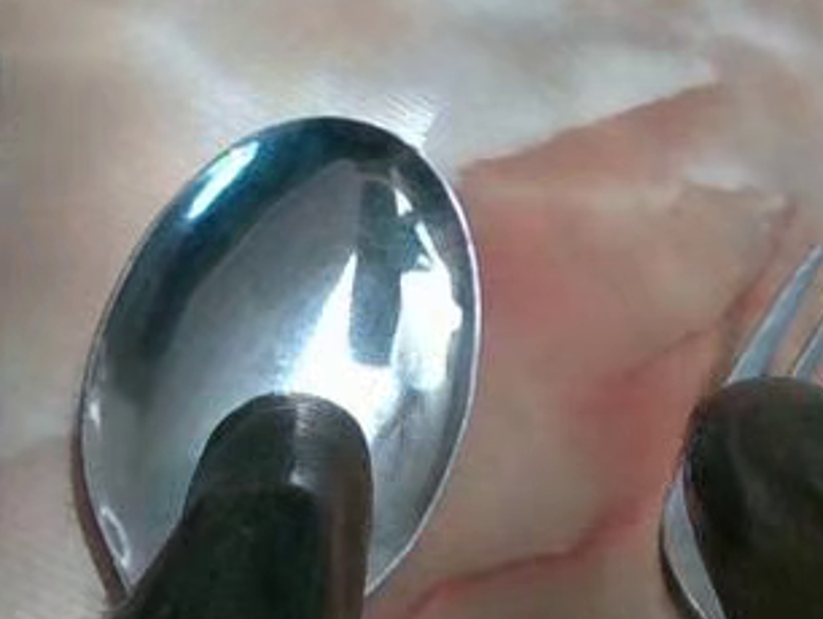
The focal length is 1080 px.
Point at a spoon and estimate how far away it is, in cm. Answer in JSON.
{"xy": [310, 316], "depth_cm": 13.2}
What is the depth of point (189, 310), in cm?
12.7
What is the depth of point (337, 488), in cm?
8.9
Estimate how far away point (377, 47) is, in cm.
15.2
